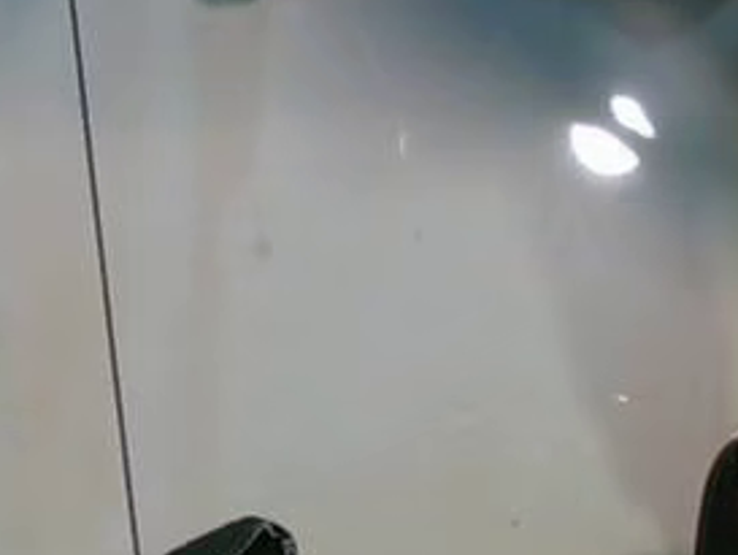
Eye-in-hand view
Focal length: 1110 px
Estimate depth: the white tiled floor near (398, 364). Tell me briefly. -> Roughly 0.590 m.
Give me the depth of the spot at pixel (282, 93). Tell me briefly. -> It's about 0.598 m away.
How far off is the spot at pixel (50, 47) from whoever took this picture? Tell me briefly. -> Maybe 0.611 m.
Depth reading at the spot at pixel (652, 161)? Tell me briefly. -> Depth: 0.574 m.
Camera-to-spot at pixel (598, 280) range? Tell me briefly. -> I'd estimate 0.578 m.
Find the real distance, not the image one, between the white tiled floor near (398, 364) and the spot at pixel (652, 161). Tell me briefly. -> That's roughly 0.172 m.
distance camera the spot at pixel (268, 209)
Tell me briefly. -> It's roughly 0.600 m from the lens.
